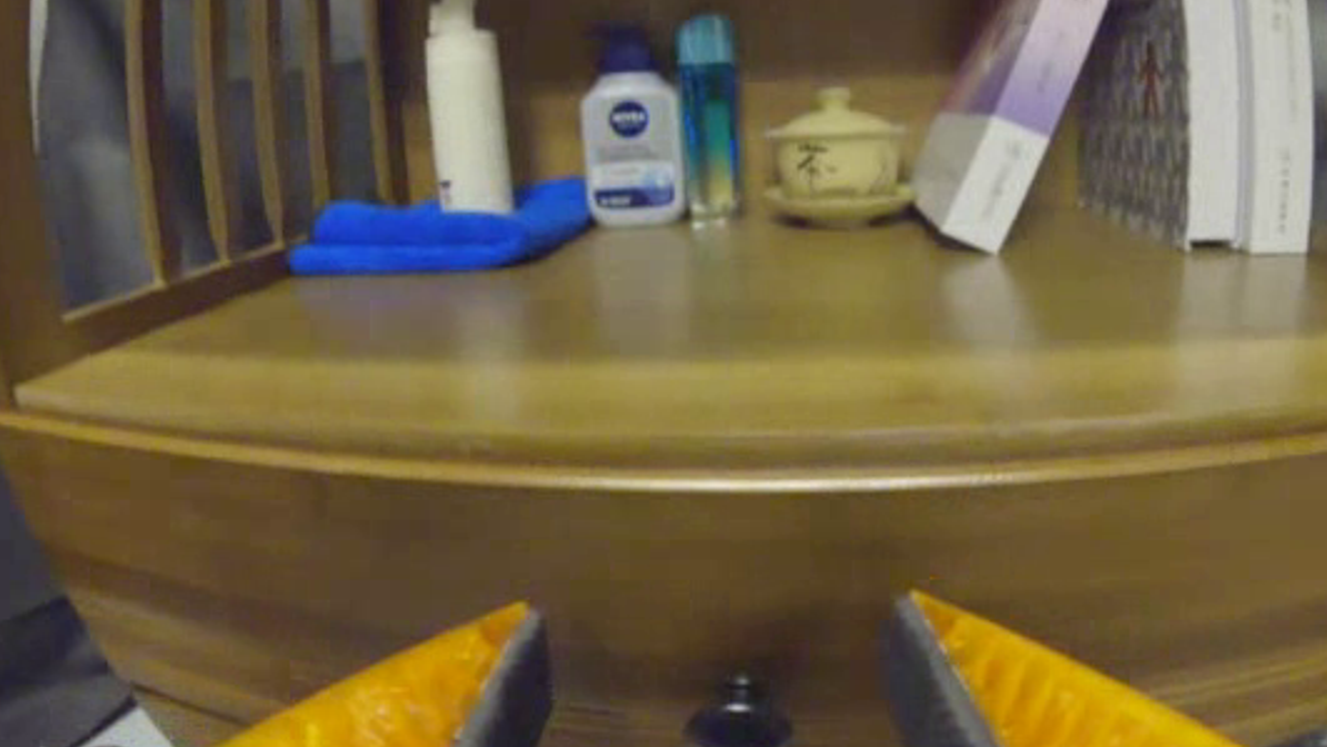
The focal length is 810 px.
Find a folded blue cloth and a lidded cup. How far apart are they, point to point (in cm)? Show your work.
Folded blue cloth: pixel (436, 236), depth ≈ 38.7 cm
Lidded cup: pixel (835, 151), depth ≈ 42.2 cm
Offset across the image ≈ 21.2 cm
Depth offset = 42.2 − 38.7 = 3.5 cm
Distance = √(offset across the image² + depth offset²) = √(21.2² + 3.5²) = 21.5 cm
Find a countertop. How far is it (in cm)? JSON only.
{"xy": [815, 343], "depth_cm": 24.1}
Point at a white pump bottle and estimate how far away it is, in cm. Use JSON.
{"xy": [466, 81], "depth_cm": 43.9}
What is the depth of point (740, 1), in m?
0.485
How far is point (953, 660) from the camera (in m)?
0.118
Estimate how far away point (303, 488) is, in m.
0.180
